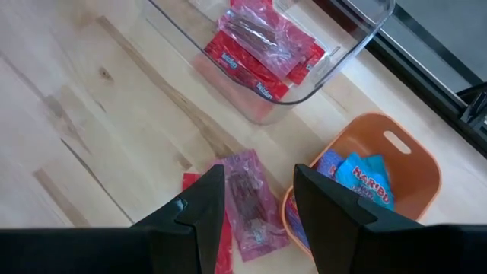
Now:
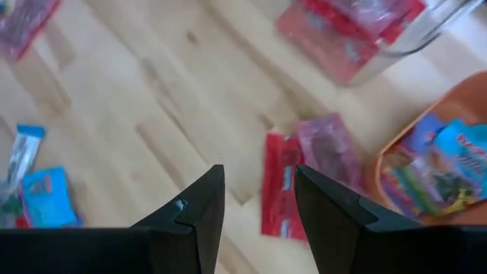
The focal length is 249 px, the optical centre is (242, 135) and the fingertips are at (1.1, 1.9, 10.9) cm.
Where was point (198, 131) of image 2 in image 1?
[109, 173]
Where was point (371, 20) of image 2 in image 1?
[279, 63]
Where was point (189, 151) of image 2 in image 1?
[98, 195]
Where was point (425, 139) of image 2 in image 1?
[328, 173]
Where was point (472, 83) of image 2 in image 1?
[363, 120]
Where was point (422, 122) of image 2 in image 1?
[325, 157]
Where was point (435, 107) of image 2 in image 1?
[336, 142]
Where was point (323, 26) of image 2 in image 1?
[236, 67]
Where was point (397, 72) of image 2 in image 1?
[304, 110]
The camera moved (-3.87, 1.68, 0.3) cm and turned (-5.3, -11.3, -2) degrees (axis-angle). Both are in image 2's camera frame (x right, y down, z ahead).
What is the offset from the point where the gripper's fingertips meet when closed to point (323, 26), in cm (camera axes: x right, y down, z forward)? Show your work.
Match in image 1: (236, 67)
Lens distortion: small
Without the rotation = (236, 67) rotated by (5.3, 11.3, 2) degrees = (289, 41)
Parallax in x = 289 - 323 = -34 px
Pixels from centre = 289 - 242 = 47 px
Depth = (focal length × move right - pixels from centre × move ahead) / parallax = (249 × (-3.87) - 47 × 0.3) / (-34) = (-963.63 - 14.1) / (-34) = -977.73 / (-34) = 28.8 cm
Right of the camera ≈ 9.5 cm
Down from the camera ≈ -12.8 cm
From the fingertips = (right, down, depth) - fingertips = (9.5, -12.8, 28.8) - (1.1, 1.9, 10.9) = (8.4, -14.7, 17.9) cm
Would closing now pinch that exact spot? no
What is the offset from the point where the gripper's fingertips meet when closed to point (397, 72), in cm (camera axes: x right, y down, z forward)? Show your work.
Match in image 1: (304, 110)
Lens distortion: small
Without the rotation = (304, 110) rotated by (5.3, 11.3, 2) degrees = (362, 87)
Parallax in x = 362 - 397 = -35 px
Pixels from centre = 362 - 242 = 120 px
Depth = (focal length × move right - pixels from centre × move ahead) / parallax = (249 × (-3.87) - 120 × 0.3) / (-35) = (-963.63 - 36) / (-35) = -999.63 / (-35) = 28.6 cm
Right of the camera ≈ 18.0 cm
Down from the camera ≈ -7.4 cm
From the fingertips = (right, down, depth) - fingertips = (18.0, -7.4, 28.6) - (1.1, 1.9, 10.9) = (16.9, -9.3, 17.7) cm
Would closing now pinch that exact spot? no
